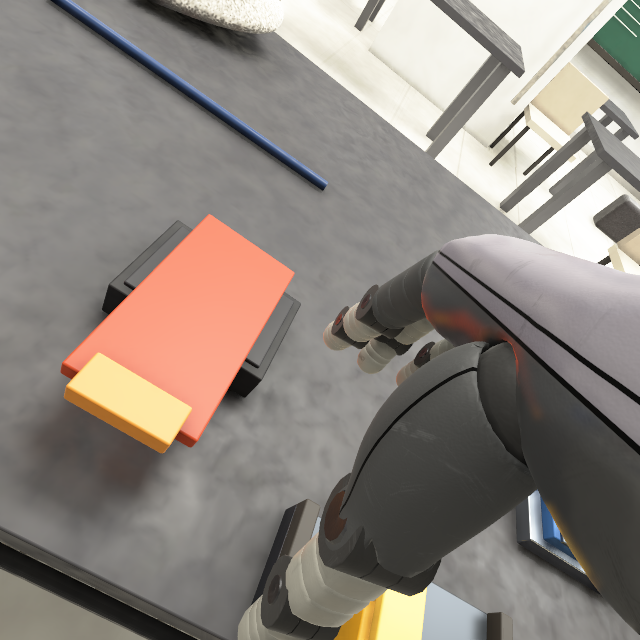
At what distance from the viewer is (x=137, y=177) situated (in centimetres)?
48.8

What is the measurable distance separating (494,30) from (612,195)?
3.912m

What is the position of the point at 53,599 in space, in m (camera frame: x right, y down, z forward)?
(-0.509, 0.534, 0.829)

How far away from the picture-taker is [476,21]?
2.379 m

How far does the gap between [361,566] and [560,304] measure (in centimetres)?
6.4

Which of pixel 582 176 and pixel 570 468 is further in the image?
pixel 582 176

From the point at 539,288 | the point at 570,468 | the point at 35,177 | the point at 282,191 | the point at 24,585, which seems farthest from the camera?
the point at 24,585

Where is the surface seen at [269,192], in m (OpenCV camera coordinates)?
(-0.070, -0.176, 0.598)

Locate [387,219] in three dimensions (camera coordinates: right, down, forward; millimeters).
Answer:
(113, -168, 724)

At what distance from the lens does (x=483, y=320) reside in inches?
3.34

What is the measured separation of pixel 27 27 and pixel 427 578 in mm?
709

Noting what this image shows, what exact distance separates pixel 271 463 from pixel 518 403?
0.348m

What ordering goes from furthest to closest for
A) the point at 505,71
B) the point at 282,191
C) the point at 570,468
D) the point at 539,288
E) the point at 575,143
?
the point at 575,143 > the point at 505,71 > the point at 282,191 > the point at 539,288 > the point at 570,468

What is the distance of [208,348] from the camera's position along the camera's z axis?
335 millimetres

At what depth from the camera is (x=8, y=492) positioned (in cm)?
28.3

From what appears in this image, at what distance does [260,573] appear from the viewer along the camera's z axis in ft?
1.095

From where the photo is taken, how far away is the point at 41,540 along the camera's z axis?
27.8 centimetres

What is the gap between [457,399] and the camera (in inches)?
2.91

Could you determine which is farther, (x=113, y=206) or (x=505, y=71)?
(x=505, y=71)

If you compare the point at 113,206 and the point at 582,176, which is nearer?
the point at 113,206

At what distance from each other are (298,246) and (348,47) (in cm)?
346.5

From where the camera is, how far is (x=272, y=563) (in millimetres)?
327
